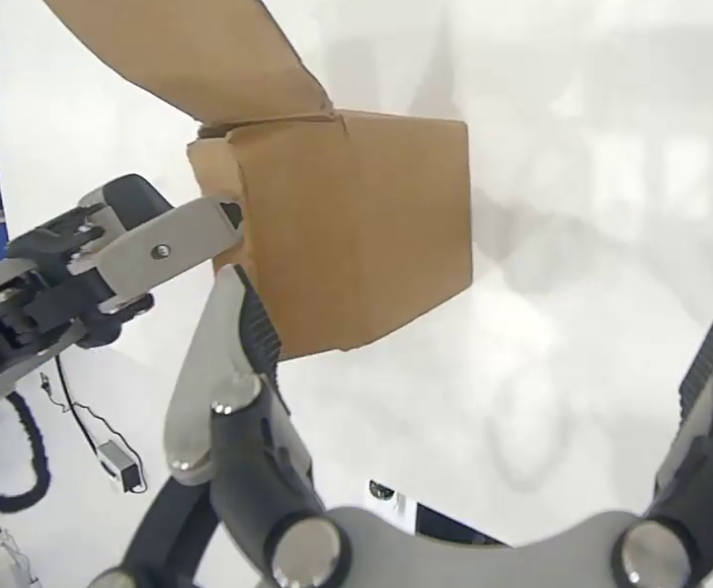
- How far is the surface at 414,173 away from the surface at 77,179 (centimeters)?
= 41.7
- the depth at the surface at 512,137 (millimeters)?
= 190
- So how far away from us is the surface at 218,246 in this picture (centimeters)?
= 18.9
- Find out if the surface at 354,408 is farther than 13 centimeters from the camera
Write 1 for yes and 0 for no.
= 1
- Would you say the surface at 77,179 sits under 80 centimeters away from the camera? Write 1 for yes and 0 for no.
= 1
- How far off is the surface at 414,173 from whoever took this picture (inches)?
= 7.2
